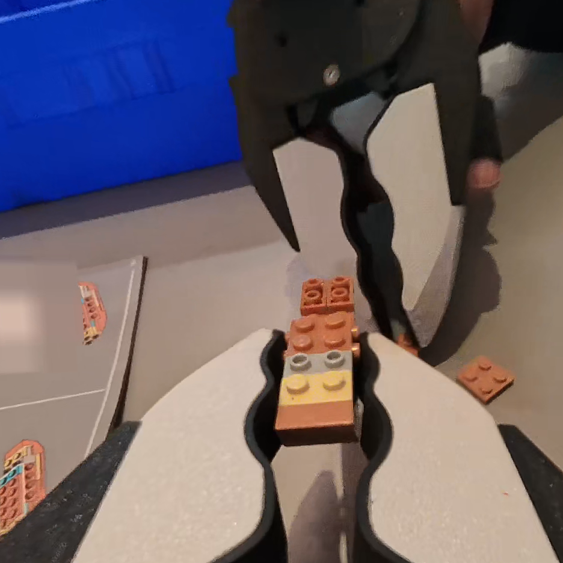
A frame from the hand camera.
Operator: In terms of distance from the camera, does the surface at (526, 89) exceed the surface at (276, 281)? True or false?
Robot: true
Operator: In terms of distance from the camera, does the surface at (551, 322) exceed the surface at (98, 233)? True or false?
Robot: false
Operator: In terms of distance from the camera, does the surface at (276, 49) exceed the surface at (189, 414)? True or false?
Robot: true
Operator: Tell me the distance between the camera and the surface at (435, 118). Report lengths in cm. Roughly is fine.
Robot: 18
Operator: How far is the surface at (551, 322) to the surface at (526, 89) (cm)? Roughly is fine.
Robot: 20
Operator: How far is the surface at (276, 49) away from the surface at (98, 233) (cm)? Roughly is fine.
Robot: 18
